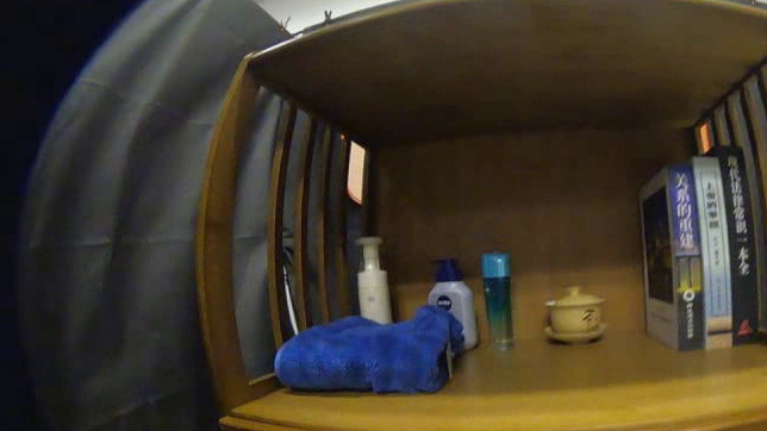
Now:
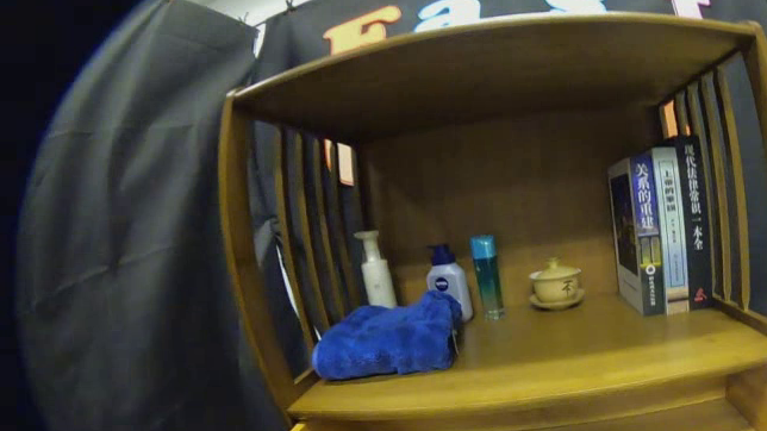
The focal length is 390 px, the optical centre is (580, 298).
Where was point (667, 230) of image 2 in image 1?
[709, 250]
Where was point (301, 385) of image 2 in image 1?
[257, 388]
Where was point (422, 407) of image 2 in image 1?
out of view
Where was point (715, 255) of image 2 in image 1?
[763, 281]
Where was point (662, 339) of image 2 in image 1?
[700, 373]
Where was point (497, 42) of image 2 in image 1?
[526, 17]
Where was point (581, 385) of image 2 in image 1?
[603, 421]
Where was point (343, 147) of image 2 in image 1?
[357, 147]
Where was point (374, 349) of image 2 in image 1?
[347, 355]
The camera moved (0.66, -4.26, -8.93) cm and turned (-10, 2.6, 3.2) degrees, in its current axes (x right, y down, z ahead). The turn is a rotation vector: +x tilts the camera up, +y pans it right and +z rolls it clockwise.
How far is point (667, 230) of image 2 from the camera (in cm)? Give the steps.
Match in image 1: (709, 250)
Lens distortion: too large to triangulate
Depth by eye ≈ 50.8 cm
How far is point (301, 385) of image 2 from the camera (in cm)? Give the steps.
Match in image 1: (257, 388)
Lens distortion: too large to triangulate
Depth by eye ≈ 35.8 cm
